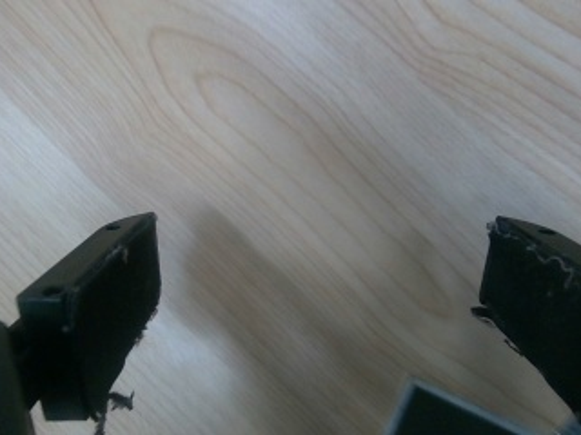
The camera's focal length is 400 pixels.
Tell me how far into the scene the surface at (391, 278) sits, measured from the camera. Use millimetres.

118 millimeters

How far off is the surface at (344, 167) from the surface at (124, 381), in millimetres?

92 millimeters

Work out how far the surface at (344, 167) is from the camera's viewpoint. Use millimetres.

120 millimeters

